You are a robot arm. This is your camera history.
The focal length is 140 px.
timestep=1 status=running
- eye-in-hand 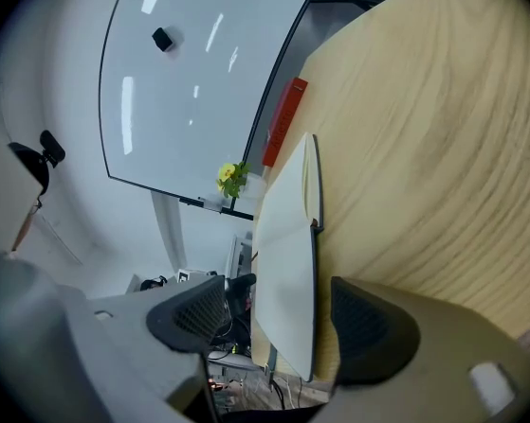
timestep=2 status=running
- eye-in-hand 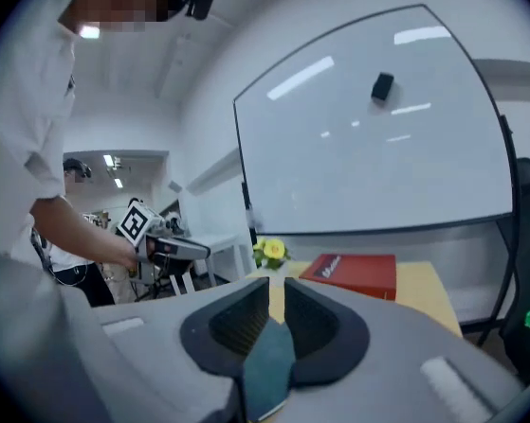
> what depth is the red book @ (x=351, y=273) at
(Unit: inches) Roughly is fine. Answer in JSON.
{"result_in": 13}
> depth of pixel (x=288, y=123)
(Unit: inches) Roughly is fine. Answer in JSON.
{"result_in": 24}
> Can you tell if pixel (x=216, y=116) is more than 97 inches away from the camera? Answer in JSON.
{"result": false}
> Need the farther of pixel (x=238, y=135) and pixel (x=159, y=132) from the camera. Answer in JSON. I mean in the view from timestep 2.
{"result": "pixel (x=159, y=132)"}
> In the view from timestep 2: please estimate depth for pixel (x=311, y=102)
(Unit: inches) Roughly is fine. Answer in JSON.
{"result_in": 20}
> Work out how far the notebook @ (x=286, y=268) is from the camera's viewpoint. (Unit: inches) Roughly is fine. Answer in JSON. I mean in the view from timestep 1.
{"result_in": 6}
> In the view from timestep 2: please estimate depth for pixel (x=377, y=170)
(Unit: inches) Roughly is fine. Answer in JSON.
{"result_in": 16}
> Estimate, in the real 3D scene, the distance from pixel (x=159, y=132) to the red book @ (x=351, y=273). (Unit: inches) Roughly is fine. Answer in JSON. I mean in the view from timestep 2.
{"result_in": 119}
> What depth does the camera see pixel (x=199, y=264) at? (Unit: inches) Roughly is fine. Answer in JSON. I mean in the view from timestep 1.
{"result_in": 78}
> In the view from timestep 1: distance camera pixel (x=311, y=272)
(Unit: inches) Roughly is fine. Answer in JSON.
{"result_in": 5}
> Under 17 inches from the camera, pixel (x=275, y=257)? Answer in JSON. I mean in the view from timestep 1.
{"result": true}
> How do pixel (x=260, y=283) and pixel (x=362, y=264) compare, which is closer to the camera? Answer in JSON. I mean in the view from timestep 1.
{"result": "pixel (x=362, y=264)"}
